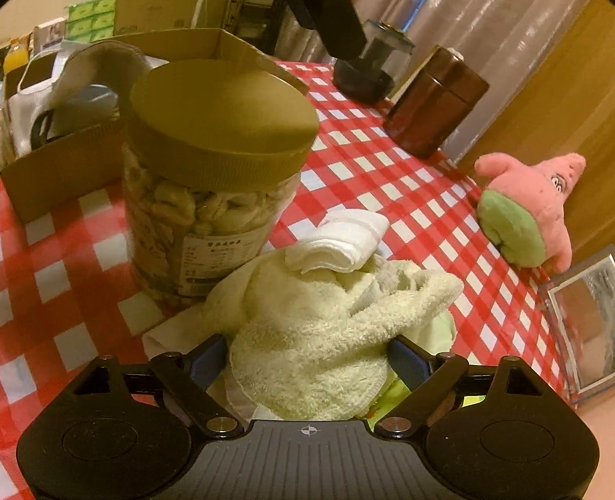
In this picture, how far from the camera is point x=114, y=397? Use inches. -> Roughly 2.2 in from the viewpoint.
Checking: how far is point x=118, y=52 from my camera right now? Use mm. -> Estimated at 165 mm.
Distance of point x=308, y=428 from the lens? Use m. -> It's 0.054 m away.
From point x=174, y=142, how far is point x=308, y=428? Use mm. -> It's about 98 mm.
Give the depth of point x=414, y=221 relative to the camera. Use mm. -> I'd estimate 354 mm.
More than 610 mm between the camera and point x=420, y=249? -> no
